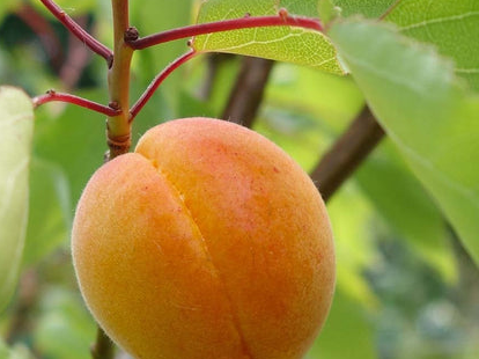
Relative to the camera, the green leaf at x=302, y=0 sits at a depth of 9 inches.
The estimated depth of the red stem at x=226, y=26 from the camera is 9 inches.
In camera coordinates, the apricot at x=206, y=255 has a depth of 9 inches.
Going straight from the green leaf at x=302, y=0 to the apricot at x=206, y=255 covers 2 inches.
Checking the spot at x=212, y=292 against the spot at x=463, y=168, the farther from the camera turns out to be the spot at x=212, y=292.
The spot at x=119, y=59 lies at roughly 9 inches from the camera.
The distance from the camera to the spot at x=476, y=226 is 7 inches.
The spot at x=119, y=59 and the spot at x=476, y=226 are 3 inches apart.
